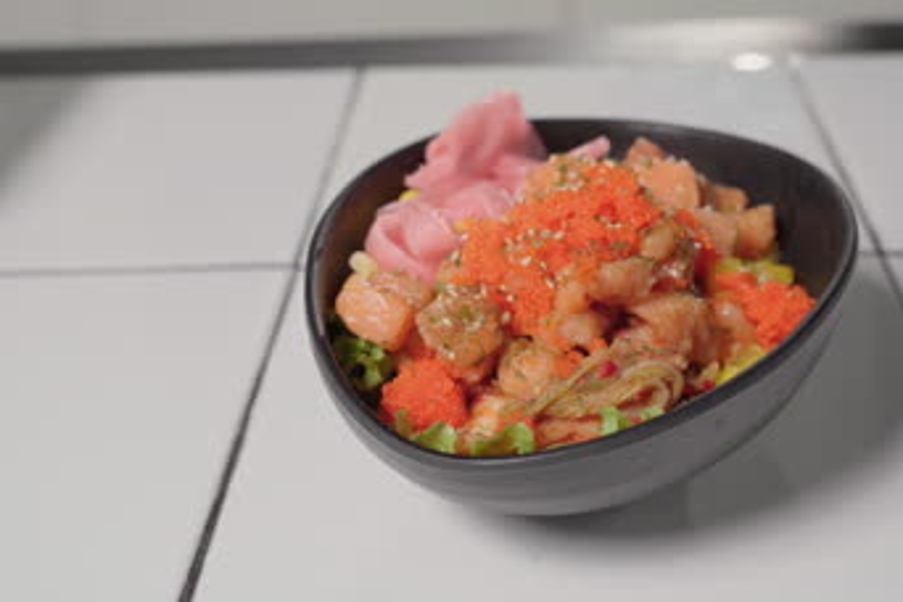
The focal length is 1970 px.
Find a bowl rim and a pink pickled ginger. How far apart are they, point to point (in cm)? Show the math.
Bowl rim: at (595, 444), depth: about 60.0 cm
Pink pickled ginger: at (463, 183), depth: about 75.3 cm
Offset in the image plane: about 10.2 cm
Depth offset = 75.3 - 60.0 = 15.3 cm
Straight-line distance = sqrt(offset in the image plane^2 + depth offset^2) = sqrt(10.2^2 + 15.3^2) = 18.4 cm
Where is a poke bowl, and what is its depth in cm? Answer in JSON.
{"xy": [627, 442], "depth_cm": 60.3}
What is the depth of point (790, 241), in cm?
73.9
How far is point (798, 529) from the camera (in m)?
0.674
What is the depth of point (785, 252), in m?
0.744
